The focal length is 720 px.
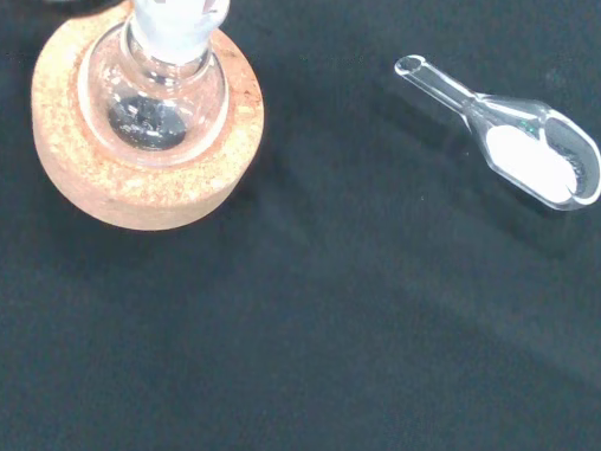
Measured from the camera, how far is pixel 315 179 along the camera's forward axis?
11.74 inches

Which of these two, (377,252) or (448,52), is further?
(448,52)

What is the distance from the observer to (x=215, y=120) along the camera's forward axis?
10.09 inches

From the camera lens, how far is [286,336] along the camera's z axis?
0.27 meters

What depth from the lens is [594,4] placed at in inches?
15.08

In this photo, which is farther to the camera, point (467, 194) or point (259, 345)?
point (467, 194)

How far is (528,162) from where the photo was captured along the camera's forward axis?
1.070 feet

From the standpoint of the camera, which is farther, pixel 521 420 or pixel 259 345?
pixel 521 420

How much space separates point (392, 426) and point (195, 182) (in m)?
0.12

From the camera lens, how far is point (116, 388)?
0.25 m

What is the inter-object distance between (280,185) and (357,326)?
0.212 feet

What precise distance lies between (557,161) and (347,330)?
129 mm

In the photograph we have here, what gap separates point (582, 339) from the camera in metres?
0.32

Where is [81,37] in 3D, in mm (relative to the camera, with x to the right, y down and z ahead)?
(-75, -65, 252)

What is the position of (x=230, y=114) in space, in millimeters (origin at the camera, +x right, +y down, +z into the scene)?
(-25, -40, 262)

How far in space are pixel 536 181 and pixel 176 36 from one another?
19.0 centimetres

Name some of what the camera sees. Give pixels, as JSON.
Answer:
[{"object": "small glass scoop", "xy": [517, 135]}]

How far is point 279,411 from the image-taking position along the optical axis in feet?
0.87
